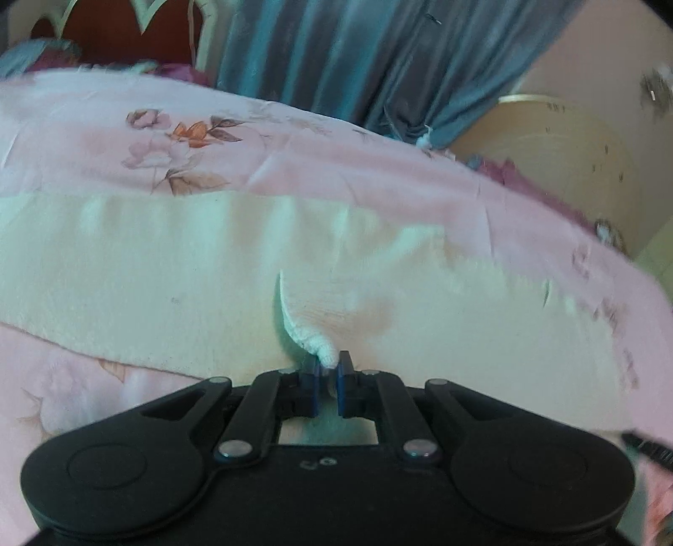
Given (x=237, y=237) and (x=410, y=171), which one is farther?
(x=410, y=171)

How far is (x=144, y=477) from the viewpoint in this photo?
0.148ft

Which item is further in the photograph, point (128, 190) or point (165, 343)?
point (128, 190)

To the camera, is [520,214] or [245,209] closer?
[245,209]

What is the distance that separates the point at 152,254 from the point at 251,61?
4.424ft

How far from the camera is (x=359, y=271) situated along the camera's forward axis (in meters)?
0.205

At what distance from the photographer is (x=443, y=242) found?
0.852ft

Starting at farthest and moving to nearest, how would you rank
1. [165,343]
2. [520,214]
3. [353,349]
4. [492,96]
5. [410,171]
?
[492,96]
[520,214]
[410,171]
[353,349]
[165,343]

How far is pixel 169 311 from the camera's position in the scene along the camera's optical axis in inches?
5.95

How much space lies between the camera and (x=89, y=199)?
0.174 metres

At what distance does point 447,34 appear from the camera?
955 mm

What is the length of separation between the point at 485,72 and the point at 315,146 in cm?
133.8

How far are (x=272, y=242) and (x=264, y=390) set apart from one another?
125 mm

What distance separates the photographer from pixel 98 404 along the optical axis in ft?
0.352

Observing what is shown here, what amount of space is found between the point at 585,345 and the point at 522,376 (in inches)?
5.31

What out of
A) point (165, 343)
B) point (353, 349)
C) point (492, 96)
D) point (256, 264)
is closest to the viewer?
point (165, 343)

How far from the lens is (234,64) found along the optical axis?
1.102 m

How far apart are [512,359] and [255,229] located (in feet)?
0.674

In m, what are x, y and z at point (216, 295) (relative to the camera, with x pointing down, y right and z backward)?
(0.005, -0.062, -0.166)

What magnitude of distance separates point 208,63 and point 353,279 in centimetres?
148.9

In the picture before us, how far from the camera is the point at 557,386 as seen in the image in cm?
19.4

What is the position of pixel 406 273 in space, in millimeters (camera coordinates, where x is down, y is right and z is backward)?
(-9, 55, -220)

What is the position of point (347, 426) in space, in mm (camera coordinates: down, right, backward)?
(65, 8, -134)
